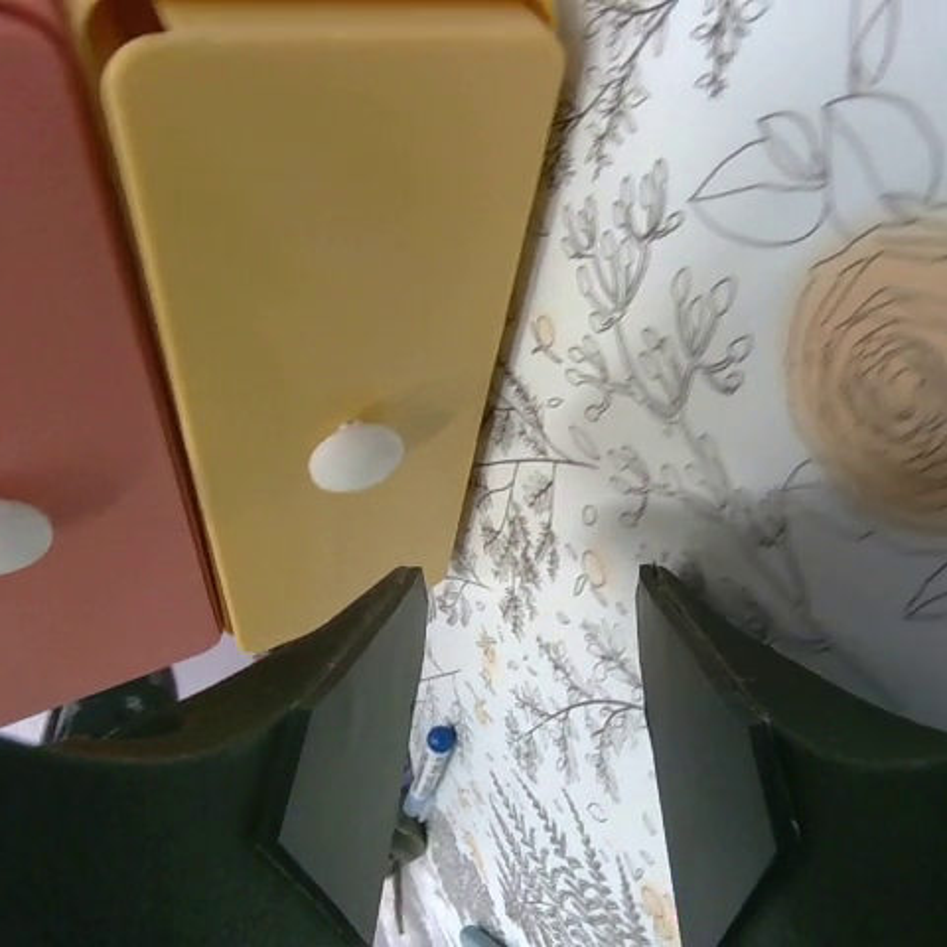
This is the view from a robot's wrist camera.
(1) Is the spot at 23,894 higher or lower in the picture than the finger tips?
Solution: Lower
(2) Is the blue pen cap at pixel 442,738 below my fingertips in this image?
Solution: Yes
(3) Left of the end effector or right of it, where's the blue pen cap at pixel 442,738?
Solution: Left
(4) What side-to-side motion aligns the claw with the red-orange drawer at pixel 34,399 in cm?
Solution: Left: 8.7 cm
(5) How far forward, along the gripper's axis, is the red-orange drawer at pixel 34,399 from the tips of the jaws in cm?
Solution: Approx. 1.6 cm
